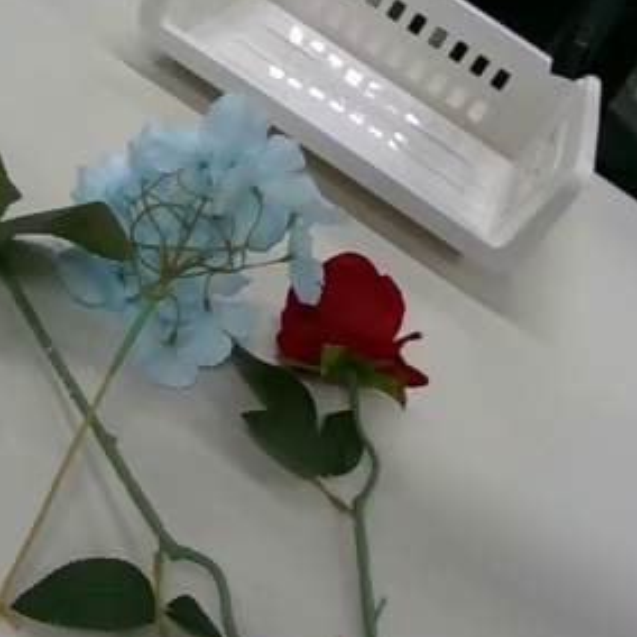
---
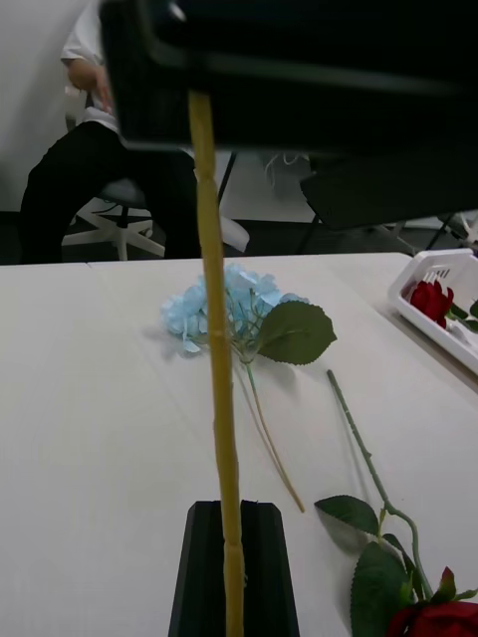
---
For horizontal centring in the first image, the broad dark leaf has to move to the right.
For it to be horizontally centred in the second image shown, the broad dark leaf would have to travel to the left.
